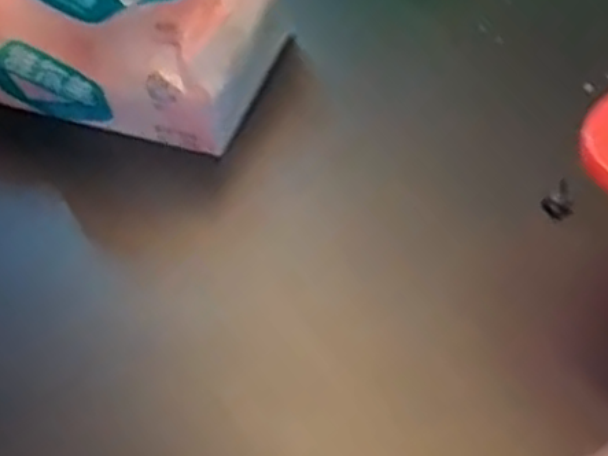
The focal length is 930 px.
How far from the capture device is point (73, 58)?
0.392 m

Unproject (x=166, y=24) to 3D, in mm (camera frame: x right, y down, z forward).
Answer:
(-58, -86, 390)

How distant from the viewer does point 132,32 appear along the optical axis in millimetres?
387

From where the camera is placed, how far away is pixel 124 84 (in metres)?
0.391

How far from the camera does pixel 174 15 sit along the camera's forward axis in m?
0.390

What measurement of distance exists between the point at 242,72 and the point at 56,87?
81mm

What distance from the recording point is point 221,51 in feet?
1.298

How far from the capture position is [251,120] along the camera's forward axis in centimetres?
42.8

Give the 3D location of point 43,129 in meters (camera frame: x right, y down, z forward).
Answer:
(-0.124, -0.047, 0.437)

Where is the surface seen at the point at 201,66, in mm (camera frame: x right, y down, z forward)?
(-44, -68, 391)

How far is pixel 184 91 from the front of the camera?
38.9 centimetres

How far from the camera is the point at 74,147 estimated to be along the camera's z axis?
17.28 inches

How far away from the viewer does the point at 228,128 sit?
1.335ft
